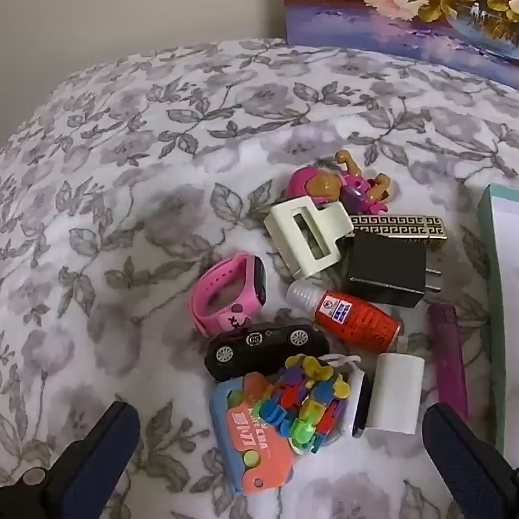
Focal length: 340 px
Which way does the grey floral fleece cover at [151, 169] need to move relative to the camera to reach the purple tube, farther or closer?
closer

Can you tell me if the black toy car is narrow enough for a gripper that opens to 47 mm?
yes

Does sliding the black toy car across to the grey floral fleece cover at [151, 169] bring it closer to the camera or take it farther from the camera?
farther

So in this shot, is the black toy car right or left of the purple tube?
left

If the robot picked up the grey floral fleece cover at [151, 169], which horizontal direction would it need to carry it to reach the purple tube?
right

